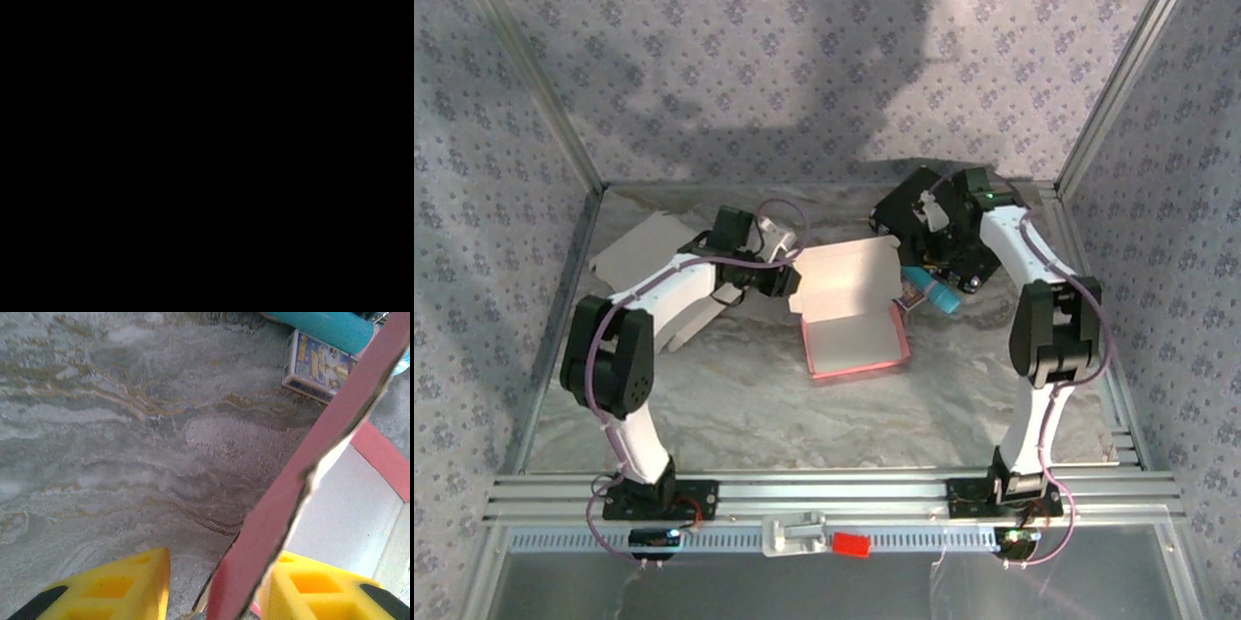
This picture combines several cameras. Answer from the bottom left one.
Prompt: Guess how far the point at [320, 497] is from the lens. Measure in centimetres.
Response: 24 centimetres

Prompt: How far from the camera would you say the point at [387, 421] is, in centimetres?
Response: 30 centimetres

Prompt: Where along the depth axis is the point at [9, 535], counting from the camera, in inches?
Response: 6 inches

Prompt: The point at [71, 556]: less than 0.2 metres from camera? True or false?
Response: true

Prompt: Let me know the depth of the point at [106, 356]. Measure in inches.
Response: 8 inches

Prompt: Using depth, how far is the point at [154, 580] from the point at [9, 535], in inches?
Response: 5 inches

